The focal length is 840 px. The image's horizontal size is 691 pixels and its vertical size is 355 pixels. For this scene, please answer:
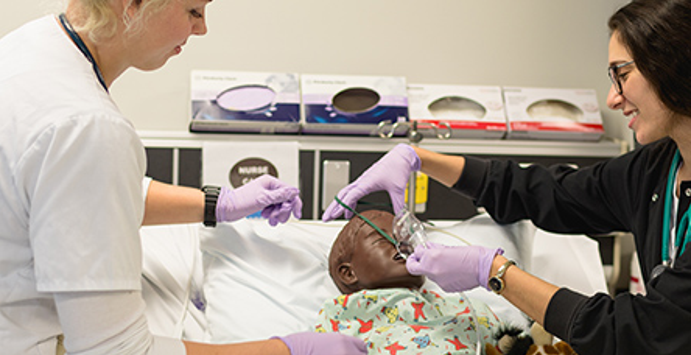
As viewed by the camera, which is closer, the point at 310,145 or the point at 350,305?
the point at 350,305

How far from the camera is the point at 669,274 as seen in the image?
138 centimetres

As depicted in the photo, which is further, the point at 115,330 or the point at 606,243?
the point at 606,243

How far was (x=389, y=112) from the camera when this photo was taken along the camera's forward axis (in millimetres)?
2424

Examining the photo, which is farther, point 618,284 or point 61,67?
point 618,284

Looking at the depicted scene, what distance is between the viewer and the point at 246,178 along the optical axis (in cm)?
234

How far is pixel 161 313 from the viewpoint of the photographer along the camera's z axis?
190 cm

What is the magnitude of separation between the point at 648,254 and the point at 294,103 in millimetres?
1093

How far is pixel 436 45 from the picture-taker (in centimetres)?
258

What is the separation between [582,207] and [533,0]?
99 cm

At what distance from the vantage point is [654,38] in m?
1.45

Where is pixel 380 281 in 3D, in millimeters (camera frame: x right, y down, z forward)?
(75, 224, 1818)

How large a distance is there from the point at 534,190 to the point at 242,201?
2.18 ft

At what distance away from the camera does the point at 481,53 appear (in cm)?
261

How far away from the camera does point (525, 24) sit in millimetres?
2629

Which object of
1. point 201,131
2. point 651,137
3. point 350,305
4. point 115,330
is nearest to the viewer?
point 115,330

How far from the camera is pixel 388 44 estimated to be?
255 cm

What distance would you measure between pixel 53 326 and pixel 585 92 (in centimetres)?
187

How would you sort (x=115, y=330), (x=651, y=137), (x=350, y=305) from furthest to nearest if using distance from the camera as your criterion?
1. (x=350, y=305)
2. (x=651, y=137)
3. (x=115, y=330)

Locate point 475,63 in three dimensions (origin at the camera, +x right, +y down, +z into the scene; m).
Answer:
(0.40, -0.35, 2.61)

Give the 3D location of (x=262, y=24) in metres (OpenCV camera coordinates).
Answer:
(-0.24, -0.45, 2.47)

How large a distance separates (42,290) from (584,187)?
1.20 meters

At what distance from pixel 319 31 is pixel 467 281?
45.3 inches
